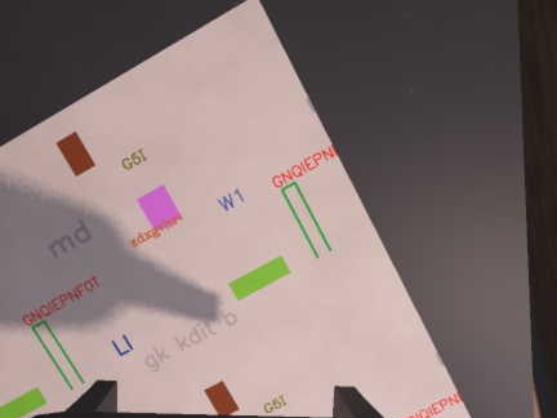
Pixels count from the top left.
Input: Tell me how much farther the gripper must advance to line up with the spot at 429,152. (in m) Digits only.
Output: 0.057
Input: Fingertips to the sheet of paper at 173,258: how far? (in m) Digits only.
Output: 0.074
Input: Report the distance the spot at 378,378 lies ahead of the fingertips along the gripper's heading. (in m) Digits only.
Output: 0.059
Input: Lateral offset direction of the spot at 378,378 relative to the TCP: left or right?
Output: right
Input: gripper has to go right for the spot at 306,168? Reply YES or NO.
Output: YES
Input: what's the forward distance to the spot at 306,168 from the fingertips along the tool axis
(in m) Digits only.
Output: 0.057
